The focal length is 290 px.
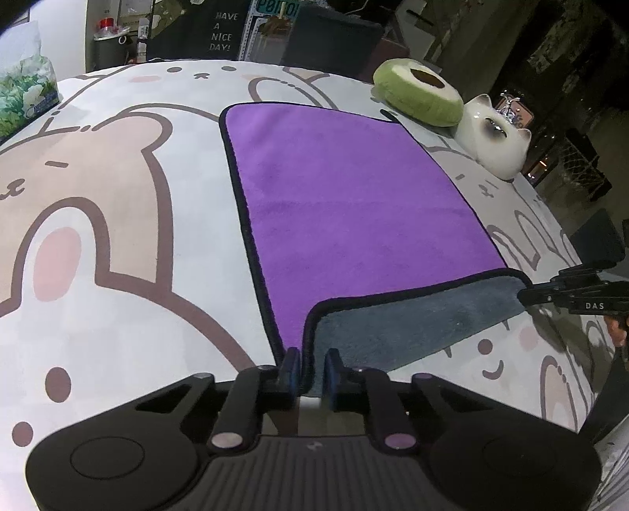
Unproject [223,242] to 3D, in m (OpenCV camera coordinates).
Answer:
(-0.062, -0.031, 0.196)

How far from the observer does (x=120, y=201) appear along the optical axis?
0.185 m

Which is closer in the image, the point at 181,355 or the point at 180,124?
the point at 181,355

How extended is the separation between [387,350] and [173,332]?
130 mm

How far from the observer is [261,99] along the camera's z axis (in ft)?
1.056

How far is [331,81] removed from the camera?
43.1 cm

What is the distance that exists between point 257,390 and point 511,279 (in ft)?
0.963

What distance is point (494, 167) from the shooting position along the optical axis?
443 mm

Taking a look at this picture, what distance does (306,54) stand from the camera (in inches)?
33.98

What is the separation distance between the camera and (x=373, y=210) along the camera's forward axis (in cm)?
25.7

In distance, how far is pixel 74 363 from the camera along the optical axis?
12.3 centimetres

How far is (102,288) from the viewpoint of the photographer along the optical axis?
15.1 centimetres

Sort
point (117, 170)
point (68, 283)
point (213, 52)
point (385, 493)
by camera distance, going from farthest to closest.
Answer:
1. point (213, 52)
2. point (117, 170)
3. point (68, 283)
4. point (385, 493)

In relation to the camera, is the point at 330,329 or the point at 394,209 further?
the point at 394,209

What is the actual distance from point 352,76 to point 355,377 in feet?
4.342

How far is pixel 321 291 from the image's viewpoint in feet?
0.632

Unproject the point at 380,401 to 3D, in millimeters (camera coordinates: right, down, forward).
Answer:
(19, 33, 79)

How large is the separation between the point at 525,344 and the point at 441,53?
2.542 meters

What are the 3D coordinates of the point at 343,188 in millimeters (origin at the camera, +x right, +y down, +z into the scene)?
(28, -90, 258)

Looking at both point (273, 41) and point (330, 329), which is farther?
point (273, 41)

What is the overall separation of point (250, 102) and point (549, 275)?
19.41 inches

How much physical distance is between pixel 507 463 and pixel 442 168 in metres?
0.419

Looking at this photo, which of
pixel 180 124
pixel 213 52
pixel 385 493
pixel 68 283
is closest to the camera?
pixel 385 493
